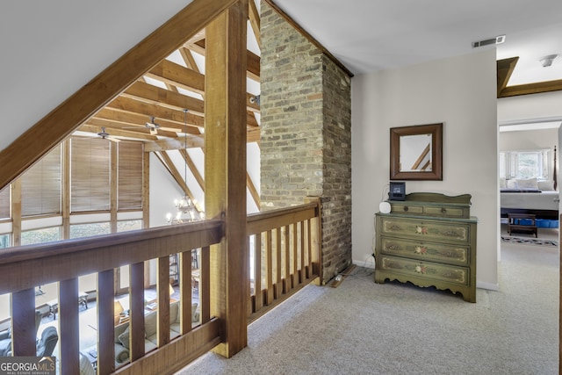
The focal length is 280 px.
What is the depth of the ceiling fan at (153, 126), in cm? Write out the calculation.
Endpoints: (149, 118), (157, 133)
Actual size: about 33.5 cm
Size in the image = sqrt((157 - 149)^2 + (133 - 118)^2) = 17 px
Distance from the camera = focal length * actual size / size in the image = 280 * 33.5 / 17 = 551.8 cm
